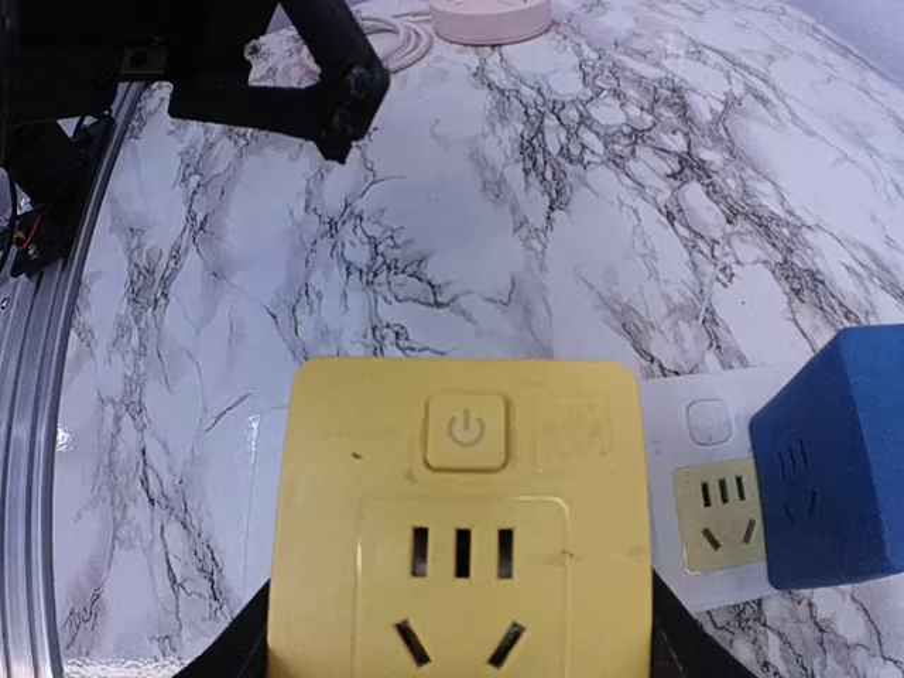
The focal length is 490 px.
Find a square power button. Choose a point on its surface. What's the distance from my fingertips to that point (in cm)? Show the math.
Where the fingertips would meet: pixel (446, 583), depth ≈ 9.4 cm
Square power button: pixel (466, 424), depth ≈ 7.4 cm
Ahead = object depth − fingertip depth = 7.4 − 9.4 = -2.0 cm
Right of the fingertips ≈ 0.3 cm
Down from the fingertips ≈ -3.8 cm
Distance = √(ahead² + right² + down²) = √((-2.0)² + 0.3² + (-3.8)²) = 4.3 cm
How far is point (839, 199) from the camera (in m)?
0.214
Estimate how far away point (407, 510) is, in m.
0.070
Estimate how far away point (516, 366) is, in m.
0.079
